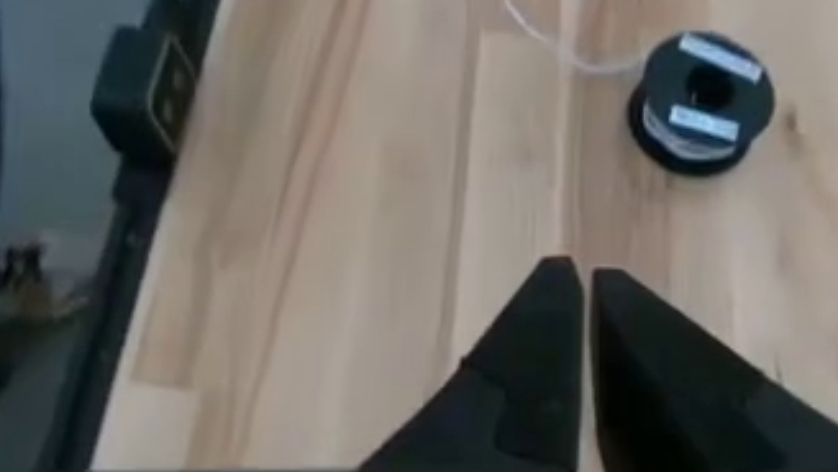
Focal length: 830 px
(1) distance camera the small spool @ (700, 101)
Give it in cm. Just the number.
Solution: 41.3
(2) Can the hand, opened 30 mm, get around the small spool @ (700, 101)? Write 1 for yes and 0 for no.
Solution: 0
